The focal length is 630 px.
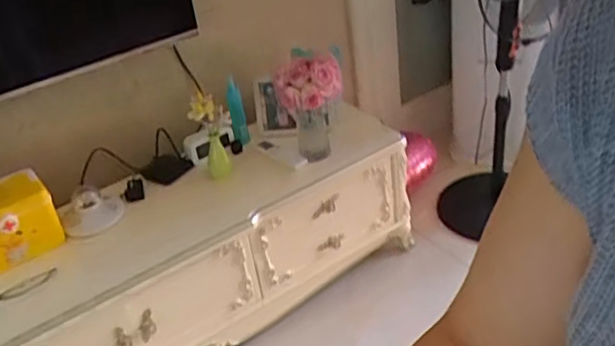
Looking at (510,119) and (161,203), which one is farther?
(510,119)

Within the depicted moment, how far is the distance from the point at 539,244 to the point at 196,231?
4.549 ft

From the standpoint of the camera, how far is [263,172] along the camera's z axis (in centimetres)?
179.9

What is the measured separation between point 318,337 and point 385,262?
12.84 inches

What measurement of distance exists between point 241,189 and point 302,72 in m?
0.372

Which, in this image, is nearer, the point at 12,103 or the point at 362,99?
the point at 12,103

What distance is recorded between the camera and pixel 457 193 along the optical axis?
214.1 centimetres

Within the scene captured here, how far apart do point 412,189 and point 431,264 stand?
454 millimetres

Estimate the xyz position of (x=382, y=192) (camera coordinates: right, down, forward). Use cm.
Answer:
(22.0, 5.8, 183.9)

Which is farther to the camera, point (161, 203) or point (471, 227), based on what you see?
point (471, 227)

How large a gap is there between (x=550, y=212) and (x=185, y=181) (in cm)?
144.0

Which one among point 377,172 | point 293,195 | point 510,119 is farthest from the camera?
point 510,119

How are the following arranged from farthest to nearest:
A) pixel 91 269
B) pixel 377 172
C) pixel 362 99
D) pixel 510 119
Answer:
pixel 362 99 → pixel 510 119 → pixel 377 172 → pixel 91 269

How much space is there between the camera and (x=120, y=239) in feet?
5.127

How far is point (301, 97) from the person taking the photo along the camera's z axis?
1.644 metres

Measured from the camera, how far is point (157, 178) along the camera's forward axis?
1.721 metres

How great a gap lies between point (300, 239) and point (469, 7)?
121.6cm

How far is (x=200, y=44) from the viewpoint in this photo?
6.479ft

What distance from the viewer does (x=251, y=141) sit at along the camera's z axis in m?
1.844

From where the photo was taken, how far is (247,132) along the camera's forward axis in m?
1.883

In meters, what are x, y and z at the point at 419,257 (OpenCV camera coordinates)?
(0.348, 0.261, 1.943)

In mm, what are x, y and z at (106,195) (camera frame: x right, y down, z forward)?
(-518, 58, 1613)

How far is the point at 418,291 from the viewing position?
1889 millimetres
